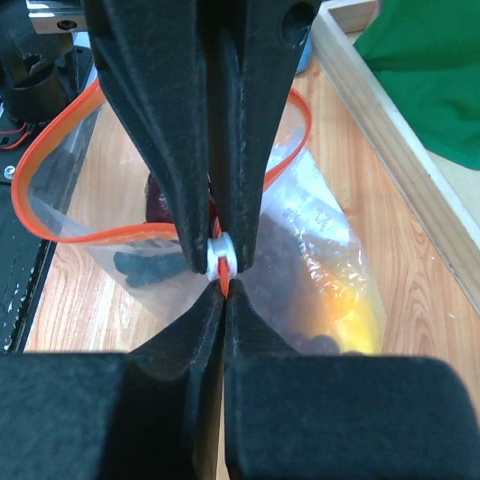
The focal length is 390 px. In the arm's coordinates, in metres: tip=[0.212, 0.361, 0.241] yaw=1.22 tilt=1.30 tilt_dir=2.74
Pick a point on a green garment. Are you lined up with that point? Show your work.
Green garment: pixel (465, 67)
Spot straight below the gripper: (194, 360)
Gap right in the image ≈ 0.286 m
Gap up in the image ≈ 0.315 m
Image right, in the arm's axes = (cos(yaw), sin(yaw)) = (cos(1.22), sin(1.22)) = (0.344, 0.939)
Image up, in the arm's axes = (-sin(yaw), cos(yaw)) = (-0.939, 0.344)
Move = gap right · image right + gap up · image up = 0.286 · (0.344, 0.939) + 0.315 · (-0.939, 0.344) = (-0.197, 0.377) m
Goal = tip + move = (0.212, 0.361) + (-0.197, 0.377) = (0.015, 0.738) m
Length of the move = √((-0.197)² + 0.377²) = 0.425 m
Lined up (within 0.02 m)? 0.425 ≥ 0.02, so no
